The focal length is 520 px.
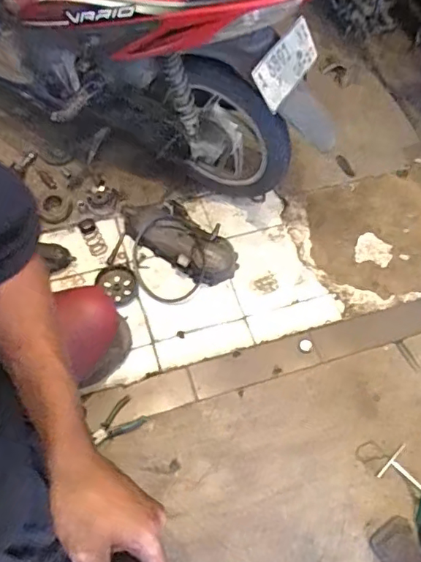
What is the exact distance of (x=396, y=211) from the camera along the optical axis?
197.1cm

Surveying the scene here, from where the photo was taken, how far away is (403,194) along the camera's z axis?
2.006m

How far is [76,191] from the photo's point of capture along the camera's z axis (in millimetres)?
1999

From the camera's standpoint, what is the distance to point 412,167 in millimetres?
2050

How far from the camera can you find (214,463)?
4.824ft

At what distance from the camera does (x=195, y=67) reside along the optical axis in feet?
5.176

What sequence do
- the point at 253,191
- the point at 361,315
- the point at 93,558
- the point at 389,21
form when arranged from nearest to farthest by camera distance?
1. the point at 93,558
2. the point at 361,315
3. the point at 253,191
4. the point at 389,21

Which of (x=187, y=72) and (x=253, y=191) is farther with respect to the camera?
(x=253, y=191)

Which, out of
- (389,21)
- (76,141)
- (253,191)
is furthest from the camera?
(389,21)

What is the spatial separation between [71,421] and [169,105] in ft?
4.625

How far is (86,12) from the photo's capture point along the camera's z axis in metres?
1.445

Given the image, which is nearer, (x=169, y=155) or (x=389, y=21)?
(x=169, y=155)

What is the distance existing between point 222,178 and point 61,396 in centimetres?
162.9

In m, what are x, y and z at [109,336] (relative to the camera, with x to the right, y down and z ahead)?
(-0.268, 0.147, 1.370)

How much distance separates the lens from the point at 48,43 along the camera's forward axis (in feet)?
5.548

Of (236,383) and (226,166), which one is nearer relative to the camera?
(236,383)

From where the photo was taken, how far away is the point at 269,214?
1959 mm

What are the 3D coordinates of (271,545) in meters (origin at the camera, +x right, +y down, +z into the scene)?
(0.164, 0.711, 1.362)

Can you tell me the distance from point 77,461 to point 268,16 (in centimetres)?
113.6

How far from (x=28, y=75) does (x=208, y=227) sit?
33.95 inches

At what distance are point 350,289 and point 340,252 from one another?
16.5 centimetres

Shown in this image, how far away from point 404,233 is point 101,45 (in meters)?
1.229

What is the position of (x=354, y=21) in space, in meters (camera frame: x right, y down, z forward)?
(0.703, -1.260, 2.532)
